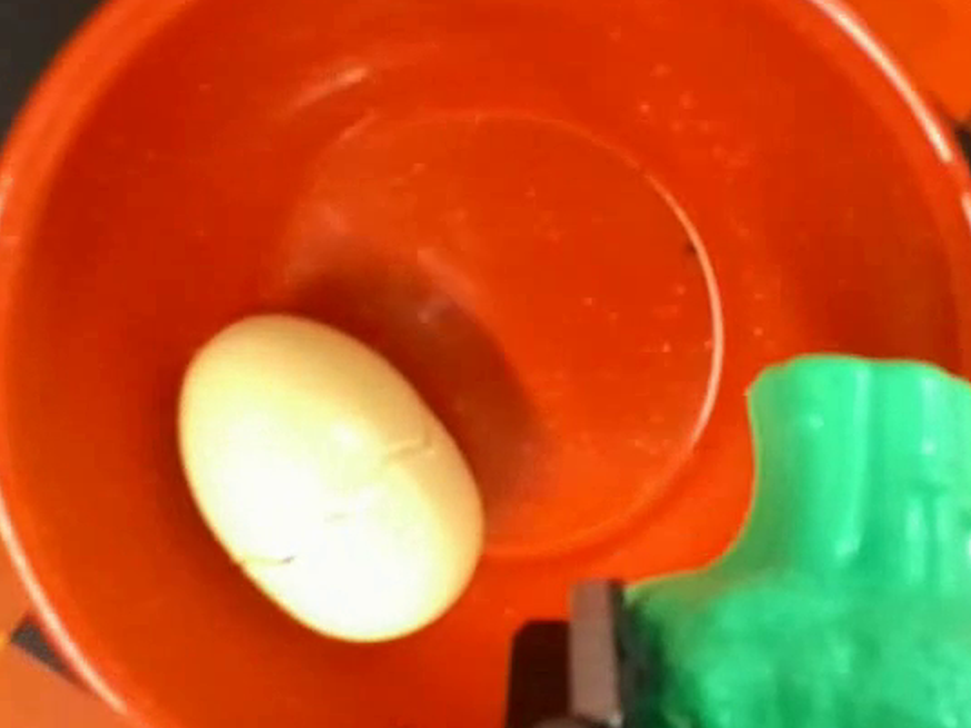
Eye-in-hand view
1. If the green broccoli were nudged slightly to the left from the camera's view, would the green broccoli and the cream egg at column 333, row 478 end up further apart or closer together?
closer together
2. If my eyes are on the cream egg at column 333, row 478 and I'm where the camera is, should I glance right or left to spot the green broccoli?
right
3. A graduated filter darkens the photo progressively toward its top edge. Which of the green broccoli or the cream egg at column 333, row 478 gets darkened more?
the cream egg
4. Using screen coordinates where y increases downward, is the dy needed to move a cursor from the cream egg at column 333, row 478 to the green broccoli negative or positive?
positive
